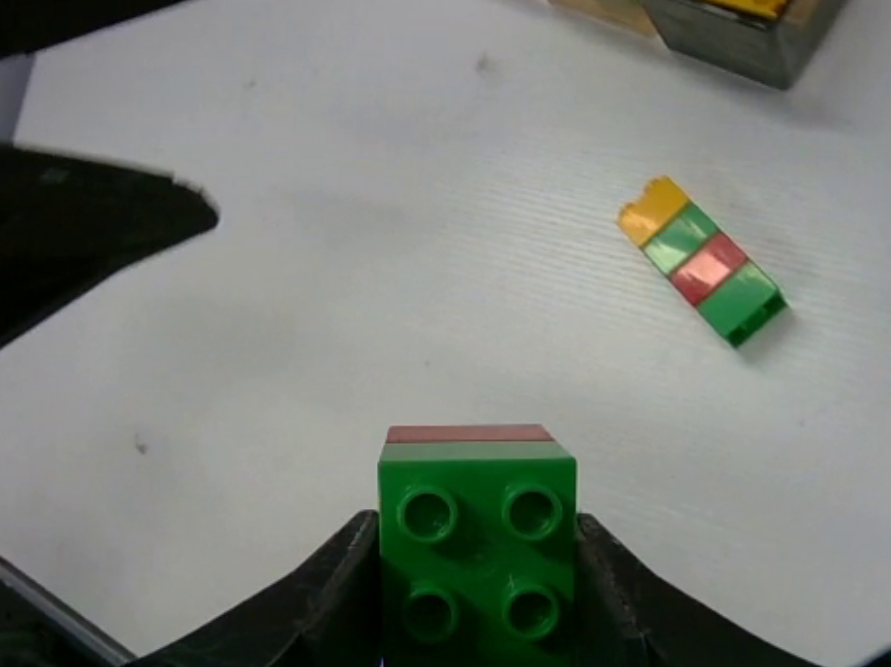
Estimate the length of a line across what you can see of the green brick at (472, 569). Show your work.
True span ≈ 3.0 cm
Edges: (382, 572), (573, 567)
Span in the image = √((573 - 382)² + (572 - 567)²) = 191 px
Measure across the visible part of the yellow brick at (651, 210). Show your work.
True span ≈ 3.0 cm
Edges: (628, 234), (676, 186)
Span in the image = √((676 - 628)² + (234 - 186)²) = 68 px
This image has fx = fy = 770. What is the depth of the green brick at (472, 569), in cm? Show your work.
Distance = focal length · true span / span in the image = 770 · 3.0 / 191 = 12.1 cm
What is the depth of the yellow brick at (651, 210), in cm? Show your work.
Distance = focal length · true span / span in the image = 770 · 3.0 / 68 = 34.0 cm
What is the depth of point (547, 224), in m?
0.417
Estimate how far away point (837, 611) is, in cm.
33.0
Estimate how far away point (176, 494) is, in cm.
53.7
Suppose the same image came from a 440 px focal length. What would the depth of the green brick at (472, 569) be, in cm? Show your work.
Distance = focal length · true span / span in the image = 440 · 3.0 / 191 = 6.9 cm
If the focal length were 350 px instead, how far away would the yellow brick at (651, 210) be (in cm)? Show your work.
Distance = focal length · true span / span in the image = 350 · 3.0 / 68 = 15.4 cm
